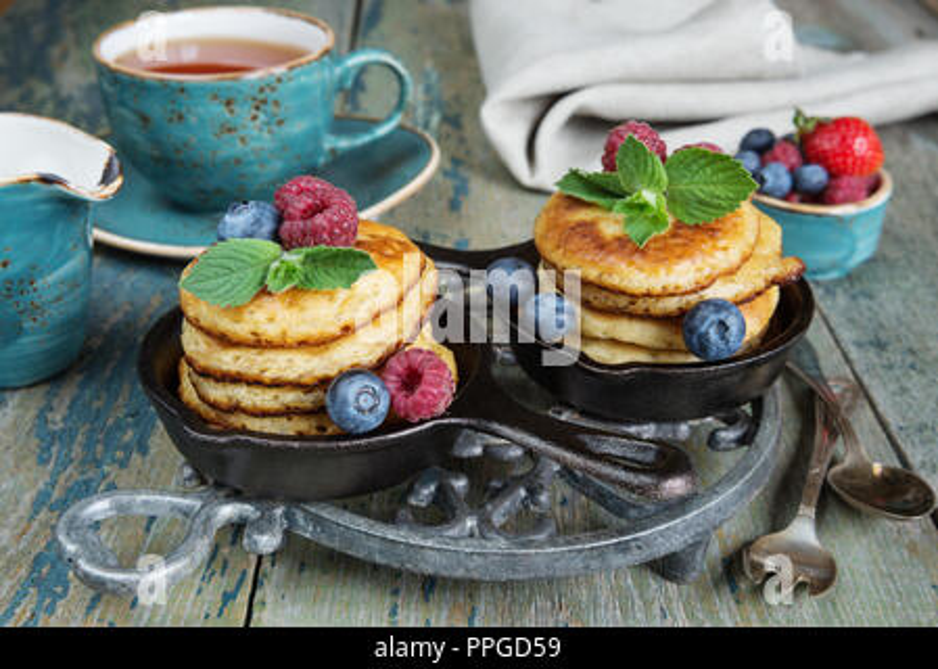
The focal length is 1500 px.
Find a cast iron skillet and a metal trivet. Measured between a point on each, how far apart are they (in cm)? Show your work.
Cast iron skillet: at (393, 444), depth ~ 38.5 cm
Metal trivet: at (464, 513), depth ~ 39.5 cm
Gap in the image plane ~ 2.6 cm
Depth gap = 39.5 - 38.5 = 1.0 cm
Total distance = sqrt(gap in the image plane**2 + depth gap**2) = sqrt(2.6**2 + 1.0**2) = 2.8 cm
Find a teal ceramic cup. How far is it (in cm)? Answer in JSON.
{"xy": [232, 107], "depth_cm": 52.5}
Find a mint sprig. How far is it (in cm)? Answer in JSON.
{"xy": [663, 189], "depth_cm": 43.0}
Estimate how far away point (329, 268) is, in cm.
39.2
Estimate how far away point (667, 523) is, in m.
0.394
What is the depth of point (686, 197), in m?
0.434
